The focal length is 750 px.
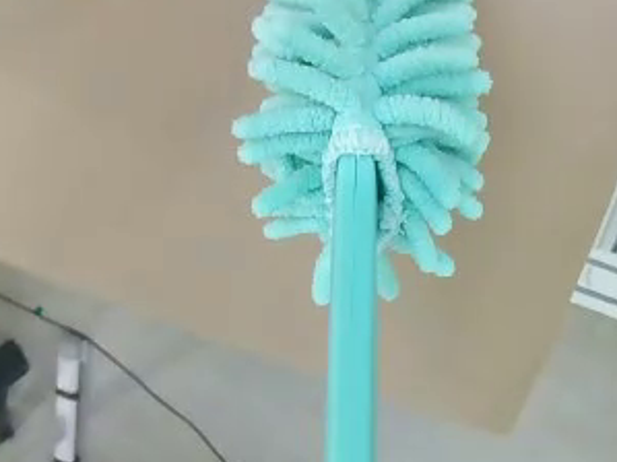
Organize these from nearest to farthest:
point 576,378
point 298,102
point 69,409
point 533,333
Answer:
point 298,102 < point 533,333 < point 576,378 < point 69,409

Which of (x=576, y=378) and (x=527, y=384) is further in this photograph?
(x=576, y=378)

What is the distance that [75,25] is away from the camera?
57.8cm

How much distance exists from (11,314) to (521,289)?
1557 mm

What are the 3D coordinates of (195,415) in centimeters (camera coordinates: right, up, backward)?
(-27.1, -43.1, -172.3)

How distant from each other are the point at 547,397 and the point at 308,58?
1.425m

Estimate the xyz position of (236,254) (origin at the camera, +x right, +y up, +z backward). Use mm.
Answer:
(-57, -18, -598)

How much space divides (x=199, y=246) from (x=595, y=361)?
3.588 ft

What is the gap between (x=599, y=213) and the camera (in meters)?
0.514

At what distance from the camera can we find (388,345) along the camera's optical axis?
58.8 cm

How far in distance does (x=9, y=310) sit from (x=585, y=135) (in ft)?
5.320

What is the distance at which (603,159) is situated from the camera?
504 mm

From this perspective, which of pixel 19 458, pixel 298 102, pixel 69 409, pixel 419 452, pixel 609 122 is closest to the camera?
pixel 298 102

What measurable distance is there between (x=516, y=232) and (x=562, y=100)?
10.3 cm

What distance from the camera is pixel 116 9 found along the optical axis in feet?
1.857

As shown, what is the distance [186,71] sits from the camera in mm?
566

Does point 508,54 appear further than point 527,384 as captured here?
No

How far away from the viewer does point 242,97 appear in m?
0.560

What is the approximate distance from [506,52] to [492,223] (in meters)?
0.125

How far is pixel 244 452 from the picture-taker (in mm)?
1717

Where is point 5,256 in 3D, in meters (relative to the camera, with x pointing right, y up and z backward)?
(-0.281, -0.017, -0.660)

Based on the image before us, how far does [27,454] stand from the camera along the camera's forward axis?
192.0 cm
